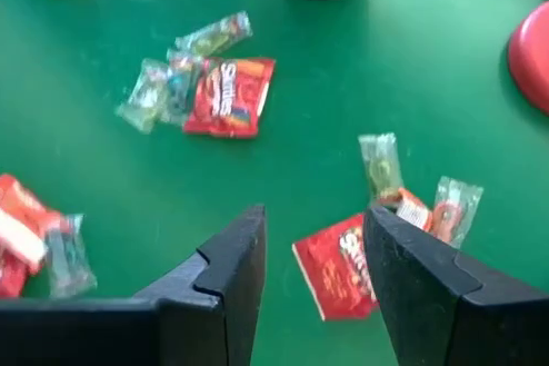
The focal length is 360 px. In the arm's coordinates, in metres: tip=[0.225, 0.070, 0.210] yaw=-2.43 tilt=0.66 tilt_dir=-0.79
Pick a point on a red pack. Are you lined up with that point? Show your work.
Red pack: at (329, 253)
Where the gripper would land if it went straight down: (314, 256)
Offset right in the picture ~ 0.014 m
Offset up in the picture ~ 0.002 m
Picture right, in the arm's axes = (cos(yaw), sin(yaw)) = (cos(-2.43), sin(-2.43)) = (-0.757, -0.653)
Picture up, in the arm's axes = (-sin(yaw), cos(yaw)) = (0.653, -0.757)
Move = offset right * picture right + offset up * picture up = 0.014 * (-0.757, -0.653) + 0.002 * (0.653, -0.757) = (-0.009, -0.011) m
Goal = tip + move = (0.225, 0.070) + (-0.009, -0.011) = (0.216, 0.059) m
Distance to move = sqrt((-0.009)**2 + (-0.011)**2) = 0.014 m
Lined up (within 0.02 m)? 0.014 < 0.02, so yes
